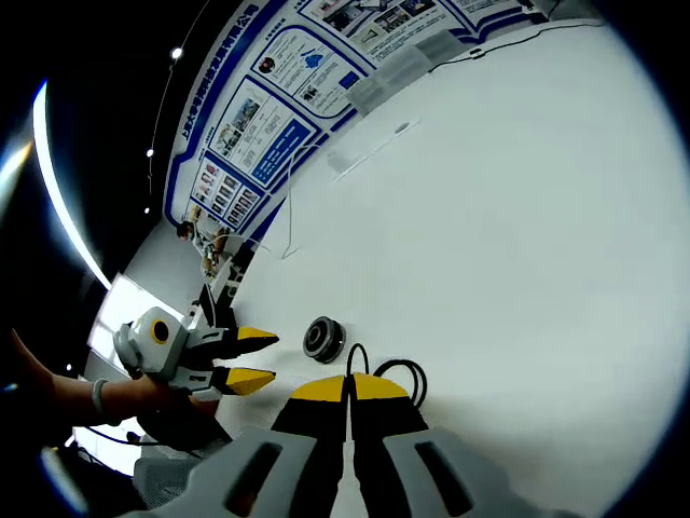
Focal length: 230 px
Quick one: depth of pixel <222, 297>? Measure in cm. Somewhere near 199.7 cm.
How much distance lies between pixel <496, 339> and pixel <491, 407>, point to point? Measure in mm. Approximately 39 mm.
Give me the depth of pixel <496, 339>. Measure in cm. Pixel <496, 339> sits about 10.5 cm away.
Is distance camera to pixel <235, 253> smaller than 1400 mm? No
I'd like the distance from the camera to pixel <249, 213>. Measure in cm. Roughly 315.8 cm from the viewpoint.
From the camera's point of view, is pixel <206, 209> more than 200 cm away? Yes
